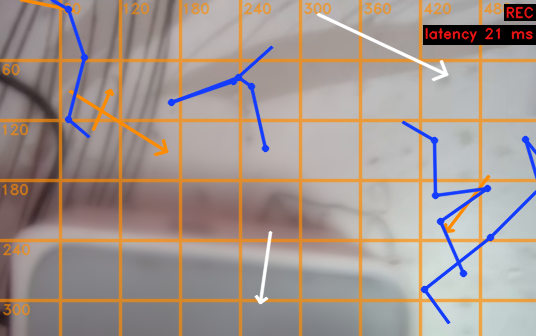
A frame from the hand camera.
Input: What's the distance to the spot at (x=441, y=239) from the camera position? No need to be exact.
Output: 0.09 m
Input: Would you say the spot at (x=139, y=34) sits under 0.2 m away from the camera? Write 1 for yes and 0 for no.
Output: 1
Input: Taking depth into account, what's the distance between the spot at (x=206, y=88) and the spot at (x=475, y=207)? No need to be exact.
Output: 0.06 m
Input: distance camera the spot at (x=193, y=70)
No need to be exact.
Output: 0.08 m
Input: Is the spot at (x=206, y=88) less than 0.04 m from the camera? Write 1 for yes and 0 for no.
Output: 0
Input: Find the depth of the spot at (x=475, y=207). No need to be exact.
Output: 0.10 m
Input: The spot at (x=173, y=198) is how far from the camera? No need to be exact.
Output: 0.08 m
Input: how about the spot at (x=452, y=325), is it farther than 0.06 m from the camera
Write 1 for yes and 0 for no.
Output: 1
